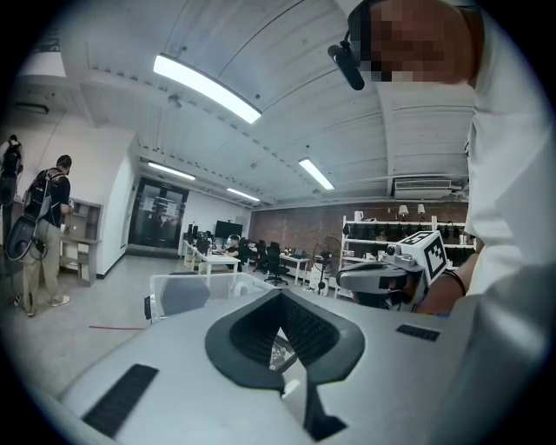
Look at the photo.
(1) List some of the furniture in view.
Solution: Desks, office chairs, white shelving unit
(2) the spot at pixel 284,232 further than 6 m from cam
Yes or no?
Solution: no
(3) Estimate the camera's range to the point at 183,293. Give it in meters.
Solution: 0.59 m
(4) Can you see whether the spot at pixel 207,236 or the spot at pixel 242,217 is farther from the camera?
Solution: the spot at pixel 242,217
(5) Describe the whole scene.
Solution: This is a wide fisheye view of a large workspace with a white ceiling and a brick-coloured wall at the back. A person in a white top is close by on the right, near a device with a black-and-white square marker, and someone wearing a backpack-like rig stands on the left. Desks, office chairs and a white shelving unit are in the background, with dark gripper jaws in the foreground.
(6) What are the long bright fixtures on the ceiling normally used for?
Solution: Lighting the room
